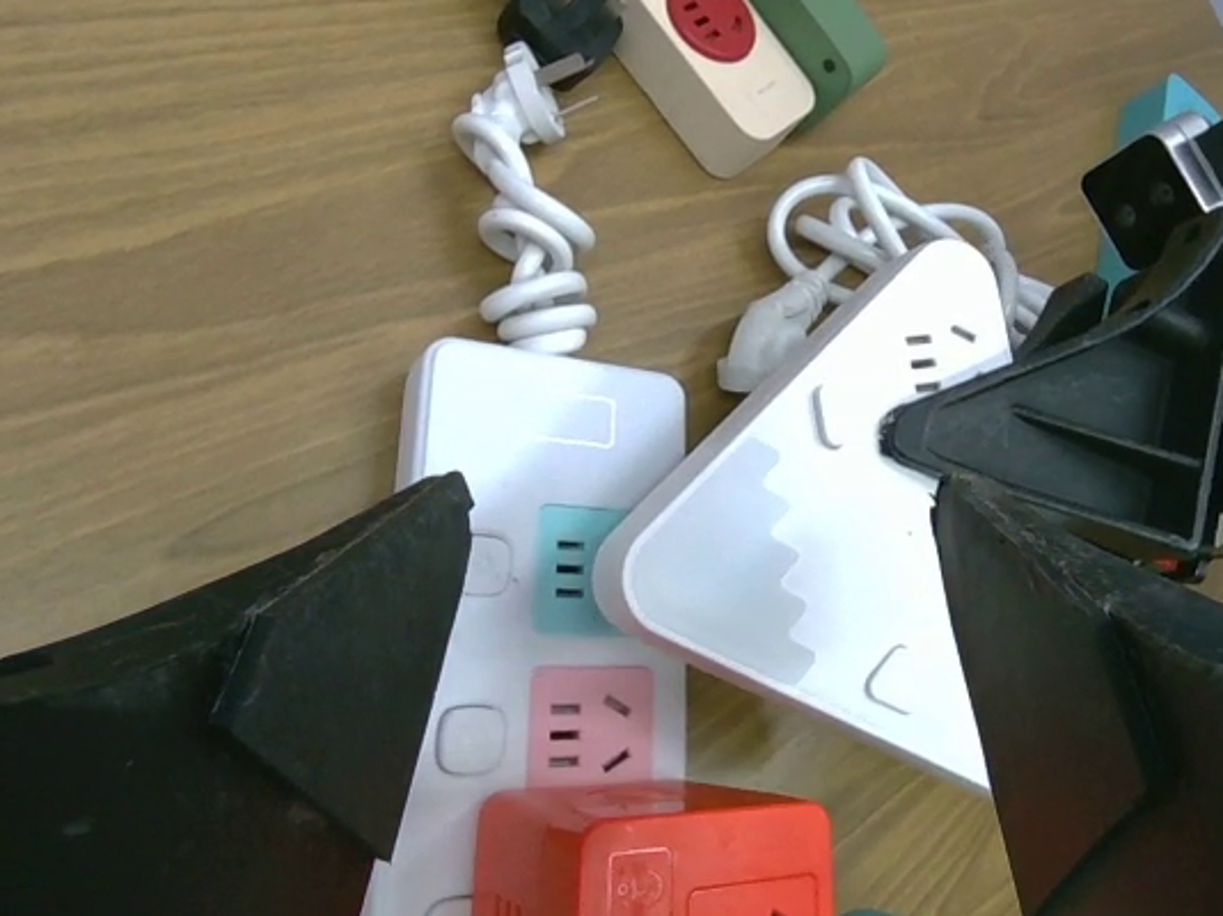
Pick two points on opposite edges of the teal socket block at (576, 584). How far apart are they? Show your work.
True size ≈ 3.3 cm
Endpoints: (573, 633), (583, 507)
Apparent size = √((583 − 573)² + (633 − 507)²) = 126 px
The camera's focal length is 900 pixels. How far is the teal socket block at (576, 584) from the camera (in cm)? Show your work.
Depth = focal length × true size / apparent size = 900 × 3.3 / 126 = 23.6 cm
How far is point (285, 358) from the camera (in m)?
0.245
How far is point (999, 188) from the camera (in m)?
0.435
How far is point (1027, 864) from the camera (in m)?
0.109
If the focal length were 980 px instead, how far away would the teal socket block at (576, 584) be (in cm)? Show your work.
Depth = focal length × true size / apparent size = 980 × 3.3 / 126 = 25.7 cm
